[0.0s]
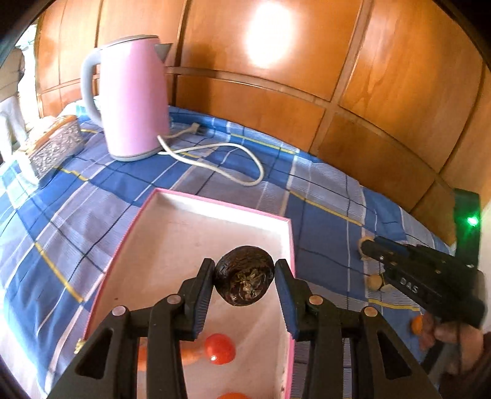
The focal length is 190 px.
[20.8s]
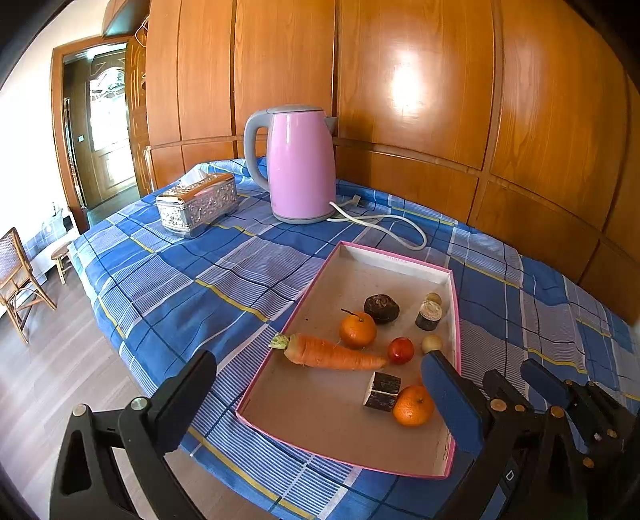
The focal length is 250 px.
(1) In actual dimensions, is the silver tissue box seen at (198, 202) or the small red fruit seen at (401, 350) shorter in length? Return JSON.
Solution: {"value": "small red fruit"}
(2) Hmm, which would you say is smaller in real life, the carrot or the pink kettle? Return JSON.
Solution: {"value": "carrot"}
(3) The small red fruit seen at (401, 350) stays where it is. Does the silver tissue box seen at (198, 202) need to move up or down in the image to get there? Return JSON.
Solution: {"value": "down"}
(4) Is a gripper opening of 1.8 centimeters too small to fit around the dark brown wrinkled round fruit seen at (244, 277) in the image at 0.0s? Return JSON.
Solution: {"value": true}
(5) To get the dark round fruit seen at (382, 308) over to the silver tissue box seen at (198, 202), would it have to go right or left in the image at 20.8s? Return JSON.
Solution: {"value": "left"}
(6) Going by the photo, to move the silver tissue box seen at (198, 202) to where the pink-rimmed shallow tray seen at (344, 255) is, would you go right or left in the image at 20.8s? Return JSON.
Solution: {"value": "right"}
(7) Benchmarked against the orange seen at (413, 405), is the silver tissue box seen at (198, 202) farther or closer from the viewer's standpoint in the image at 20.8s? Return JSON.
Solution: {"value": "farther"}
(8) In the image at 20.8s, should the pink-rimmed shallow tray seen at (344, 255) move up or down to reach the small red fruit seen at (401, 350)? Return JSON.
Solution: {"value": "down"}
